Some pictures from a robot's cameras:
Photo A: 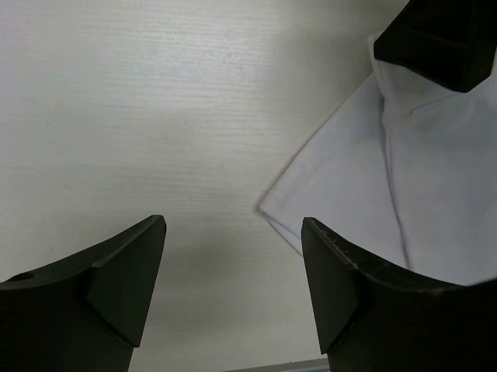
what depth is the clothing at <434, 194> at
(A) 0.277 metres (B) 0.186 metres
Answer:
(A)
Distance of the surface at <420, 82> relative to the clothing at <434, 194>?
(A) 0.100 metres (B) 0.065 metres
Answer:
(A)
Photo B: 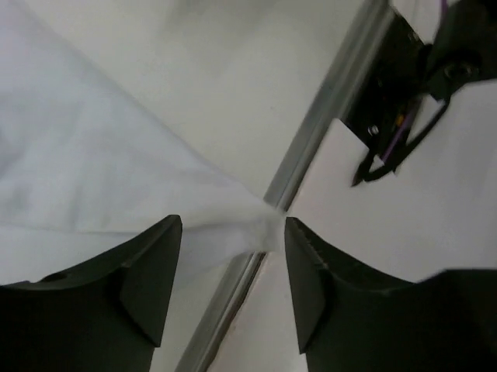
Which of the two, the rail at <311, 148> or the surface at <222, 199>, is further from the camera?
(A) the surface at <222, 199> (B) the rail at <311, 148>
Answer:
(B)
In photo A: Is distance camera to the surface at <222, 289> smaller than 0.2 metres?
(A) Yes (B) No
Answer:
(B)
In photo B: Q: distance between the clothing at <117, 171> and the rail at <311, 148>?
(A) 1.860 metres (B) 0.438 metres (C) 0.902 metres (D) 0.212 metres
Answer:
(D)
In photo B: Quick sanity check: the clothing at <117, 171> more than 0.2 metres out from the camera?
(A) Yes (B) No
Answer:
(A)
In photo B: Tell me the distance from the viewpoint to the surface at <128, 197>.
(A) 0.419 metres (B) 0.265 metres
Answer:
(B)
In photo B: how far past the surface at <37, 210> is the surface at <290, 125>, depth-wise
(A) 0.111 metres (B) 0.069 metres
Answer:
(A)
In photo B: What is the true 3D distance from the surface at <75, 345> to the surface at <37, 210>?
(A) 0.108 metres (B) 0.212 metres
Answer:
(B)
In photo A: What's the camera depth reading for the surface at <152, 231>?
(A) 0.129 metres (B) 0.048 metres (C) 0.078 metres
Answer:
(A)
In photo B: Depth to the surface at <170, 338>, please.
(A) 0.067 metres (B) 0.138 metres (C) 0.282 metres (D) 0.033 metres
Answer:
(C)
